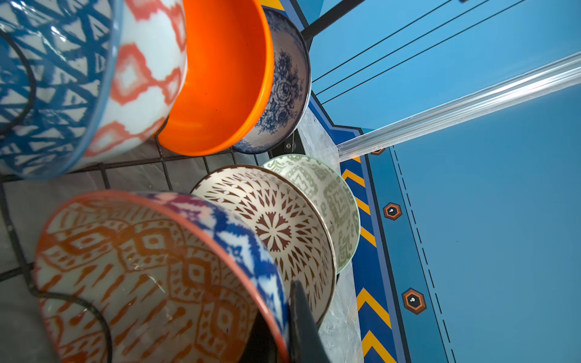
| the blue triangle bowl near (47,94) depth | 2.1 inches |
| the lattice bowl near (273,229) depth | 6.9 inches |
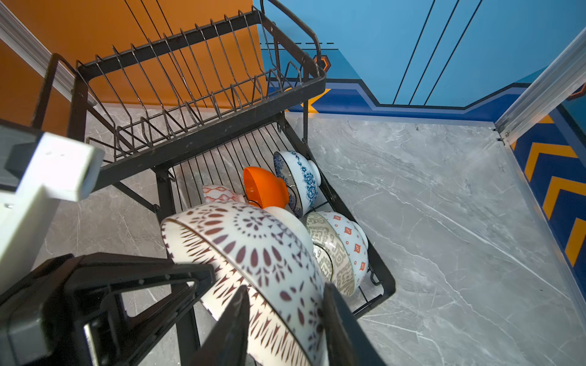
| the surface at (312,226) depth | 11.1 inches |
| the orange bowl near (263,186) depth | 12.3 inches |
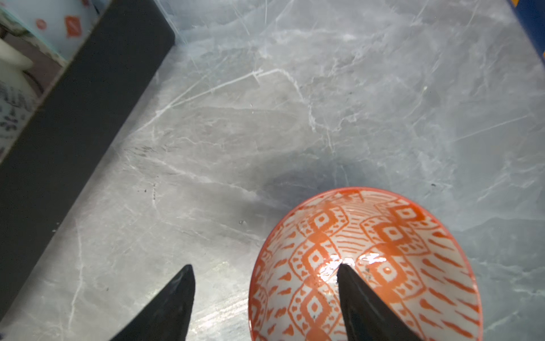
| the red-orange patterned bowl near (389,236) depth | 5.1 inches |
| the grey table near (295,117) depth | 6.4 inches |
